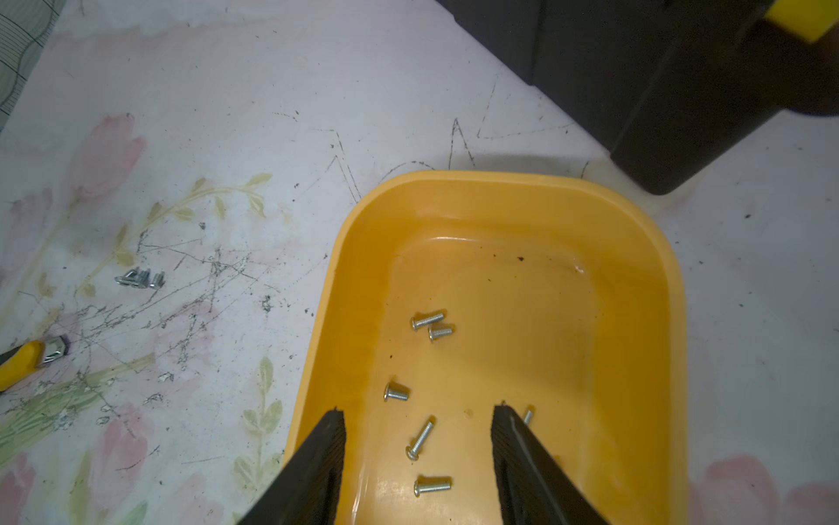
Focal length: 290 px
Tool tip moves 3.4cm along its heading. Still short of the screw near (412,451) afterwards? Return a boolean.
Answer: true
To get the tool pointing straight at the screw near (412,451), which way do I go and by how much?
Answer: 0.3cm left, 9.7cm down
